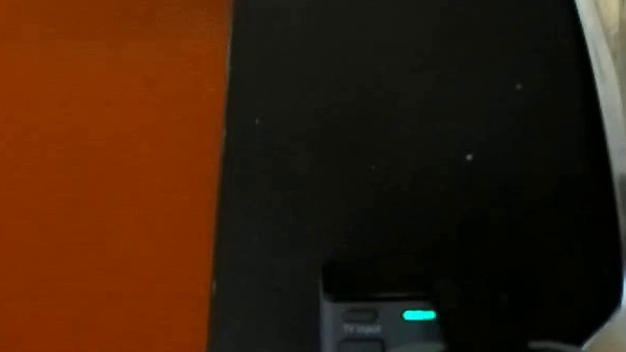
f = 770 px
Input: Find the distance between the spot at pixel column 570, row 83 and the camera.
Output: Maybe 0.188 m.
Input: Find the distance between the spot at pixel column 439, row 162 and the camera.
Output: Maybe 0.192 m.
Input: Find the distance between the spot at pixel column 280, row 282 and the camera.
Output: Maybe 0.196 m.
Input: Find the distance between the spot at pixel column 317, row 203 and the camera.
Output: Maybe 0.195 m.
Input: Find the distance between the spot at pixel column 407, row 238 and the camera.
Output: Maybe 0.192 m.
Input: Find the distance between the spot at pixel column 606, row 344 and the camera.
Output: Maybe 0.179 m.
